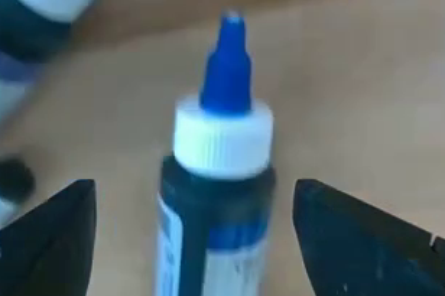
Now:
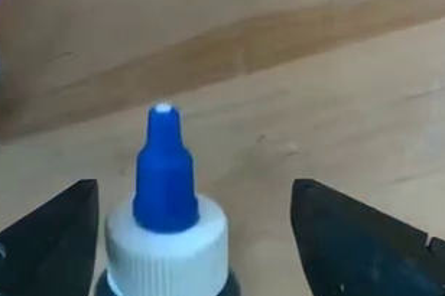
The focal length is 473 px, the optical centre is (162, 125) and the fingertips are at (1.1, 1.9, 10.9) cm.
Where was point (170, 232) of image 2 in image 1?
[227, 117]
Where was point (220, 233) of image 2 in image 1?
[266, 127]
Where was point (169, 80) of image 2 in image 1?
[235, 4]
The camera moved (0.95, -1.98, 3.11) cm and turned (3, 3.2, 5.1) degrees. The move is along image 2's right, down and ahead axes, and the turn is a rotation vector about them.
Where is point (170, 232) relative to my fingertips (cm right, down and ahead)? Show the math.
Match in image 1: (227, 117)
Lens distortion: small
Without the rotation = (227, 117) rotated by (-3, -3.2, -5.1) degrees = (200, 137)
Disparity in y = 137 − 232 = -95 px
Pixels from centre = 137 − 125 = 12 px
Depth = (focal length × move down − pixels from centre × move ahead) / disparity = (473 × (-1.98) − 12 × 3.11) / (-95) = (-936.54 − 37.32) / (-95) = -973.86 / (-95) = 10.3 cm
Right of the camera = (x − centre x) × depth / focal length = (170 − 162) × 10.3 / 473 = 0.2 cm
Down from the camera = (y − centre y) × depth / focal length = (232 − 125) × 10.3 / 473 = 2.3 cm
Offset = (right, down, depth) − fingertips = (0.2, 2.3, 10.3) − (1.1, 1.9, 10.9) = (-0.9, 0.4, -0.6) cm
If I closed now, would that point be between the fingertips? yes
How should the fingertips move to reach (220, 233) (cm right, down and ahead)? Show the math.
Match in image 1: (266, 127)
Lens distortion: small
Without the rotation = (266, 127) rotated by (-3, -3.2, -5.1) degrees = (240, 144)
Disparity in y = 144 − 233 = -89 px
Pixels from centre = 144 − 125 = 19 px
Depth = (focal length × move down − pixels from centre × move ahead) / disparity = (473 × (-1.98) − 19 × 3.11) / (-89) = (-936.54 − 59.09) / (-89) = -995.63 / (-89) = 11.2 cm
Right of the camera = (x − centre x) × depth / focal length = (220 − 162) × 11.2 / 473 = 1.4 cm
Down from the camera = (y − centre y) × depth / focal length = (233 − 125) × 11.2 / 473 = 2.6 cm
Offset = (right, down, depth) − fingertips = (1.4, 2.6, 11.2) − (1.1, 1.9, 10.9) = (0.3, 0.7, 0.3) cm
If I closed now, would that point be between the fingertips? yes
